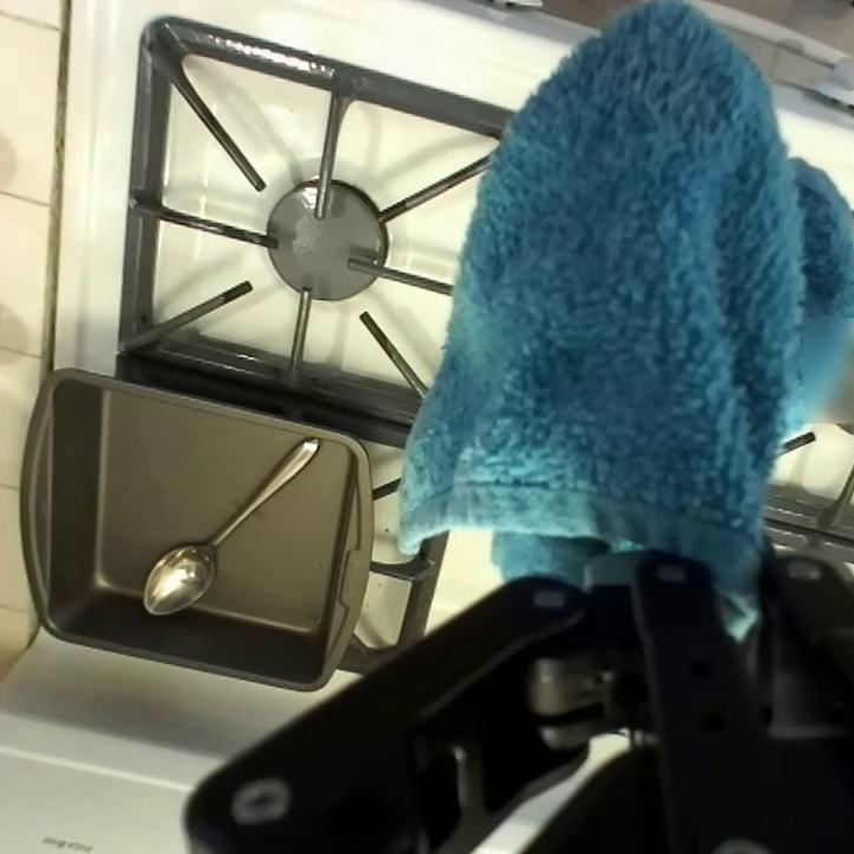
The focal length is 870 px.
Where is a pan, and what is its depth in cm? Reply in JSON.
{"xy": [275, 574], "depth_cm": 67.3}
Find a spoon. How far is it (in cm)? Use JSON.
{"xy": [183, 577], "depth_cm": 65.8}
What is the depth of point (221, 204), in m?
0.60
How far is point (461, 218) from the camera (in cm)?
59.9
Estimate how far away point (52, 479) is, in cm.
59.9
